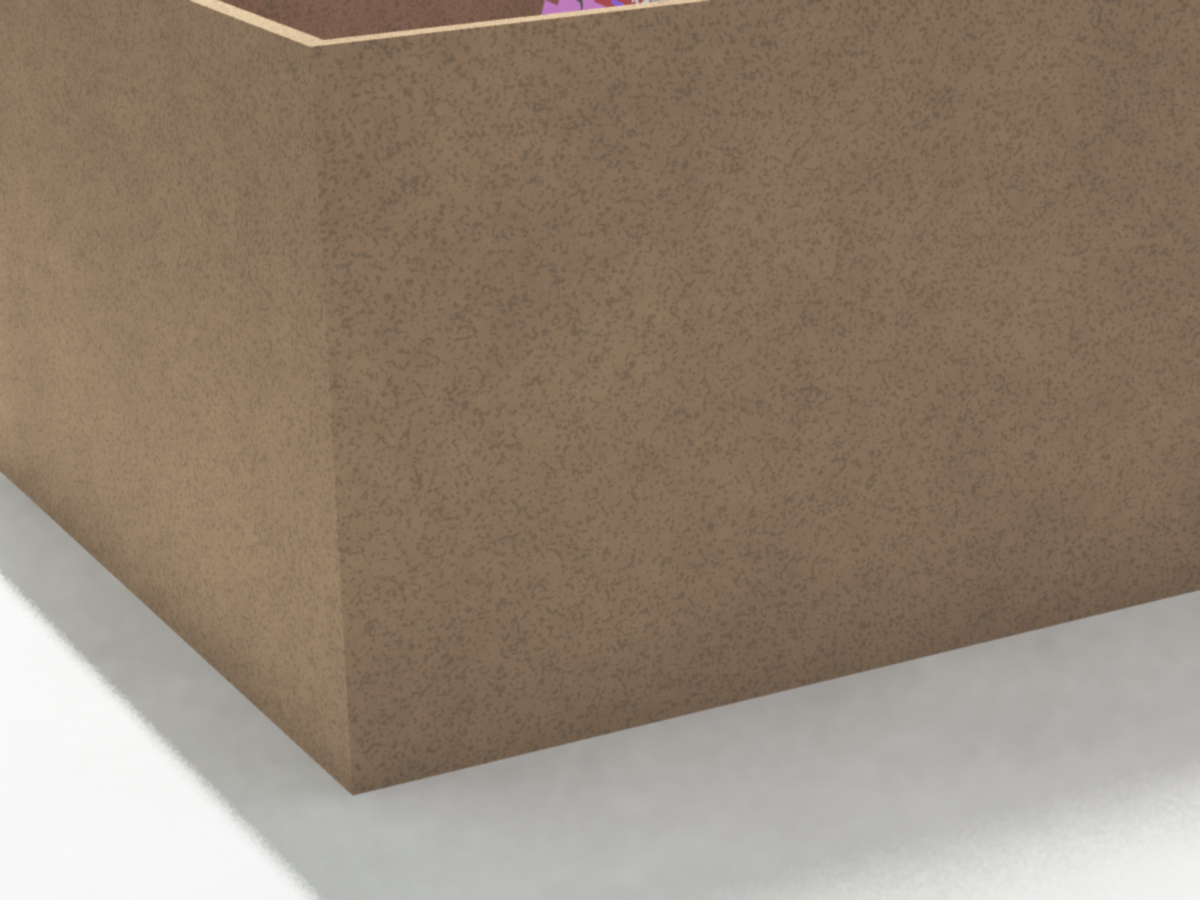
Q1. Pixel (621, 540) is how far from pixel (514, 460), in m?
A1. 0.047 m.

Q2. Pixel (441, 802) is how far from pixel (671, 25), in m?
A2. 0.233 m.

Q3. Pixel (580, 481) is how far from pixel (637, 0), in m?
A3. 0.228 m.

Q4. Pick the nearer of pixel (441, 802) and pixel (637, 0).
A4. Pixel (441, 802).

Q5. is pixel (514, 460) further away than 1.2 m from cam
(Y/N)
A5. N.

